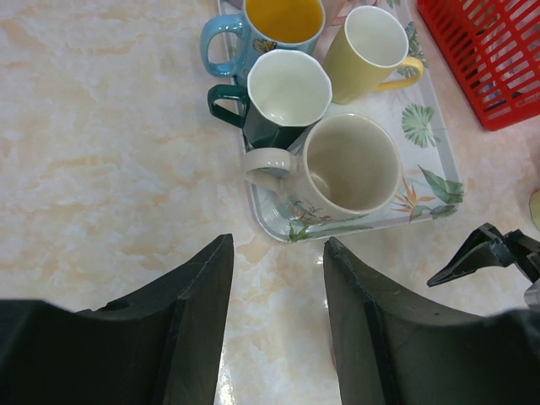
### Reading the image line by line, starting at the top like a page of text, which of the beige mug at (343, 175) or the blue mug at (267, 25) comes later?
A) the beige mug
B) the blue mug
A

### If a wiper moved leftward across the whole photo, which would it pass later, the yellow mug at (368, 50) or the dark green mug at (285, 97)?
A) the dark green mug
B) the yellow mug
A

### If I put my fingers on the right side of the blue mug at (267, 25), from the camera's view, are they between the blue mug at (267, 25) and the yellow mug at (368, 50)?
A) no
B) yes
B

